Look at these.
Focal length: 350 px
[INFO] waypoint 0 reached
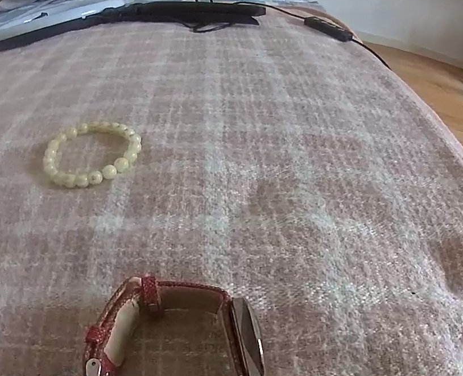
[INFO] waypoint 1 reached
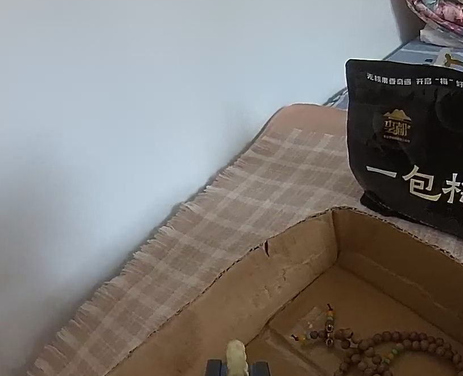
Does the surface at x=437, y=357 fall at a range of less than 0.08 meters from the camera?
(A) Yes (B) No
(B)

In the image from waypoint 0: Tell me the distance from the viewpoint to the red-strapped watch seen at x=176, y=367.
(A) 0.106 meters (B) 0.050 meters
(A)

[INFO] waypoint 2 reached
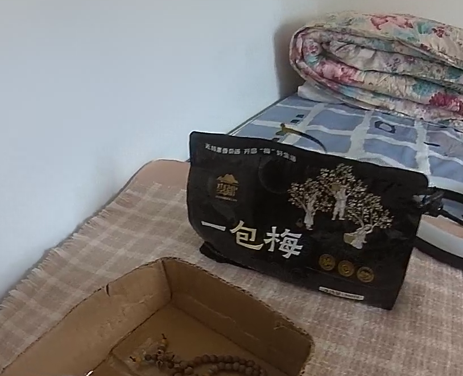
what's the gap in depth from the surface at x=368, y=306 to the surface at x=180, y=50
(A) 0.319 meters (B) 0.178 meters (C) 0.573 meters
(A)

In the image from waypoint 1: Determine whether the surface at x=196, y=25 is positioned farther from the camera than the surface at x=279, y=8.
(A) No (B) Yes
(A)

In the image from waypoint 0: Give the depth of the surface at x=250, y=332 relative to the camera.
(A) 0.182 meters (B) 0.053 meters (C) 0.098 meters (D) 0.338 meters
(C)

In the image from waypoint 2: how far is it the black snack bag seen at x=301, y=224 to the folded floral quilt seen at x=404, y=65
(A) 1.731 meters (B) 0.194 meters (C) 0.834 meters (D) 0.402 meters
(C)

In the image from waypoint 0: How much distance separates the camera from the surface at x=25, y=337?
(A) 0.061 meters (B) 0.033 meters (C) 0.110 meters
(C)

